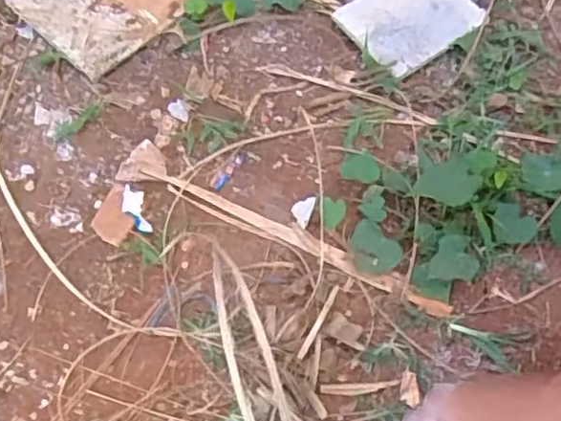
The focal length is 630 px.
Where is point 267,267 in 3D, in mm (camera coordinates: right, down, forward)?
(-13, 57, 636)

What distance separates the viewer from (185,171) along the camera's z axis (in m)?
0.666

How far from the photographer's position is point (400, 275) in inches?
25.04

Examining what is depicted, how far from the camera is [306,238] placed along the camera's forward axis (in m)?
0.653

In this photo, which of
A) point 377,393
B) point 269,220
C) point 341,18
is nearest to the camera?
point 377,393

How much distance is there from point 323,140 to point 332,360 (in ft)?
0.776

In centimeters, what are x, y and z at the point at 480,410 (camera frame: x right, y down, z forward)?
(13.8, 13.8, 44.0)

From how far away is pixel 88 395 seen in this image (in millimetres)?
580

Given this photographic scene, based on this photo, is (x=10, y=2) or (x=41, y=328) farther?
(x=10, y=2)

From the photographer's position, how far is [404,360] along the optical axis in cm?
60.4

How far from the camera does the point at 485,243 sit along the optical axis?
0.648 m

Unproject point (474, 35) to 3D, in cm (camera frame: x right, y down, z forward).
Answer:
(23.0, -20.7, 74.6)

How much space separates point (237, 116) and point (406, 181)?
0.197m

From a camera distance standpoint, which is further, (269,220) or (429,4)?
(429,4)

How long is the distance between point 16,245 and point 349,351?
1.121 ft

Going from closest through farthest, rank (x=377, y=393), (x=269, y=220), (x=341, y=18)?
1. (x=377, y=393)
2. (x=269, y=220)
3. (x=341, y=18)

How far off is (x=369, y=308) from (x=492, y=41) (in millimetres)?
370

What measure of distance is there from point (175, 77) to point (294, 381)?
0.353m

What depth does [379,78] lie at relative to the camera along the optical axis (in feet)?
2.312

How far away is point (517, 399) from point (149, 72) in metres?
0.497

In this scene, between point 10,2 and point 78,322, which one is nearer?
point 78,322

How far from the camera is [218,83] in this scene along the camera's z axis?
714mm

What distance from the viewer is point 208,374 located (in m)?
0.590
